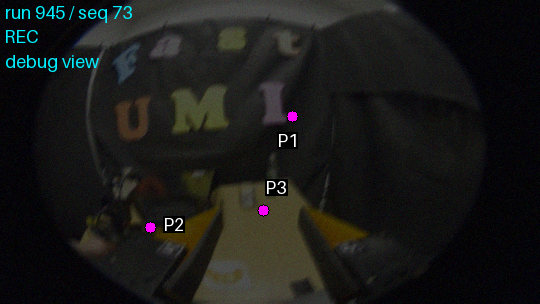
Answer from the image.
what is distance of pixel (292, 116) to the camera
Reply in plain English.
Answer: 39.4 inches or so.
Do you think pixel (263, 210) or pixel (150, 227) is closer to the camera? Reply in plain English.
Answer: That would be pixel (150, 227).
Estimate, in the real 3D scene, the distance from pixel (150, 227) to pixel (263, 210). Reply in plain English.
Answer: That's roughly 19.9 inches.
